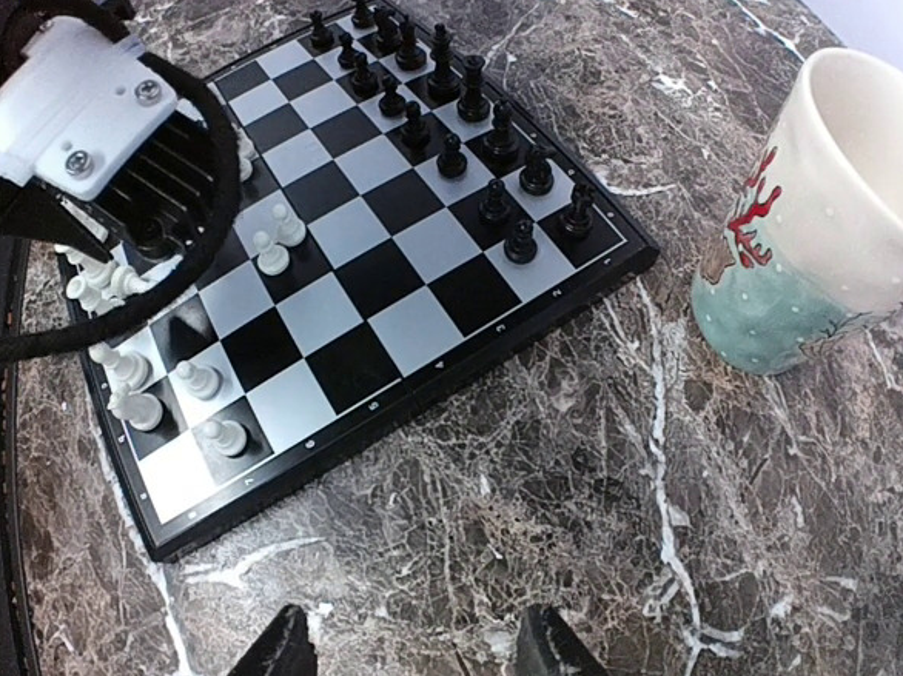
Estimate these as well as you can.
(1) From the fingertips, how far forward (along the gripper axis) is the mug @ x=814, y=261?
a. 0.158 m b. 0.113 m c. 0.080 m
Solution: c.
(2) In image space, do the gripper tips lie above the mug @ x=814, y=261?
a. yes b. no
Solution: b.
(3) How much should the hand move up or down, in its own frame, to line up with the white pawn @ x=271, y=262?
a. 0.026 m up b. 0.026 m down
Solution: a.
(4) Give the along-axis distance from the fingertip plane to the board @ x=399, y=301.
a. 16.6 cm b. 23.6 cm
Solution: a.
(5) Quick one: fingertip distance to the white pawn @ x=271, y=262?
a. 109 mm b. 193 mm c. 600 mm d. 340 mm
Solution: b.
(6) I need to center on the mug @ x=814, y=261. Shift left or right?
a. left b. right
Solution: b.
